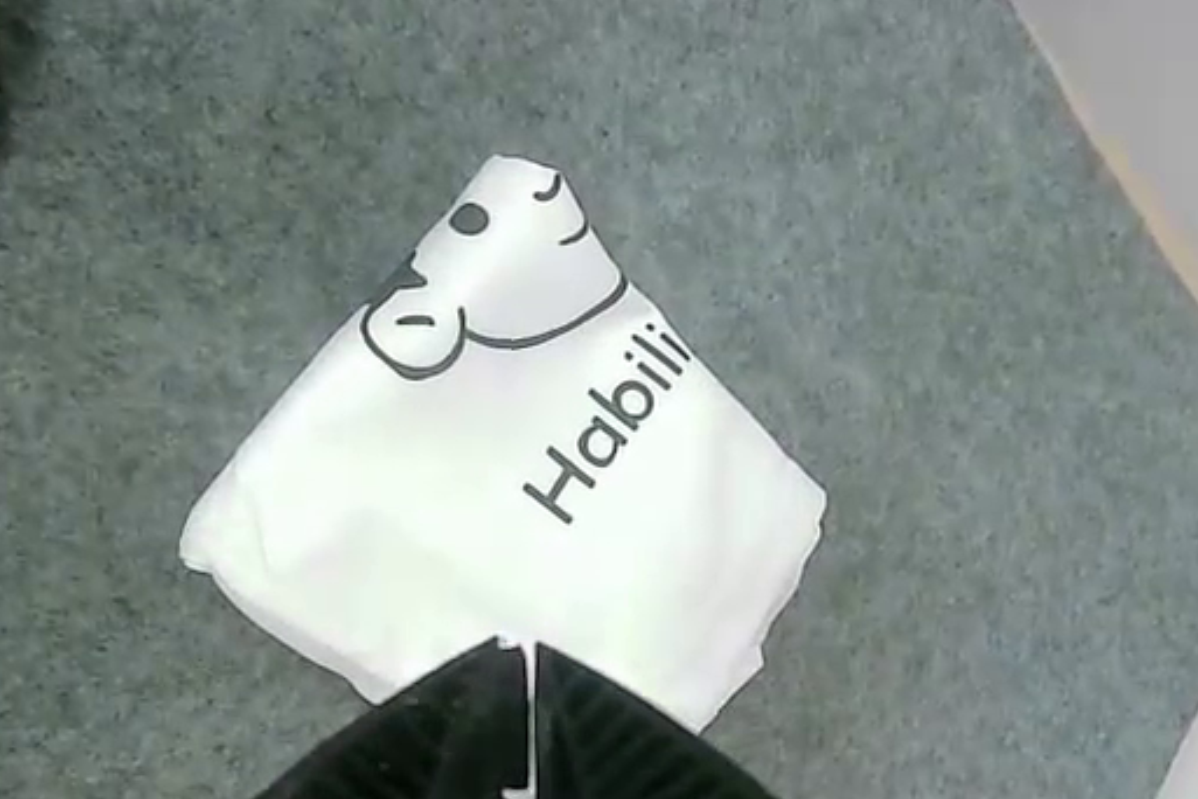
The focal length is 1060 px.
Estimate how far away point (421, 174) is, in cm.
30.1
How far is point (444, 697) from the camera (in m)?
0.124
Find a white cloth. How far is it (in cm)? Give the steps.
Location: (503, 454)
Edges: (334, 335), (734, 690)
Size in the image = √((734 − 334)² + (690 − 335)²) = 535 px
Physical size ≈ 16.5 cm
Depth = focal length × physical size / size in the image = 1060 × 16.5 / 535 = 32.7 cm
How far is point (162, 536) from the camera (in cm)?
27.7
